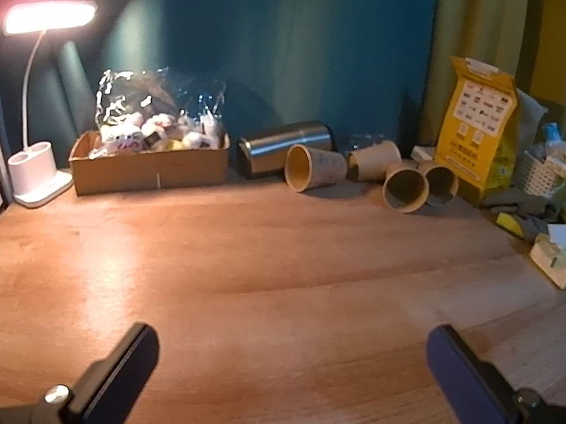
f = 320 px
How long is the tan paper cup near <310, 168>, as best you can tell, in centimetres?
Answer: About 10.1 centimetres.
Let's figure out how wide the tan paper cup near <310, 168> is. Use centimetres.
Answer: About 6.1 centimetres.
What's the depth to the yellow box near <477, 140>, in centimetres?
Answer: About 49.7 centimetres.
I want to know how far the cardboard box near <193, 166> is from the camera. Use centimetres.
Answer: About 47.3 centimetres.
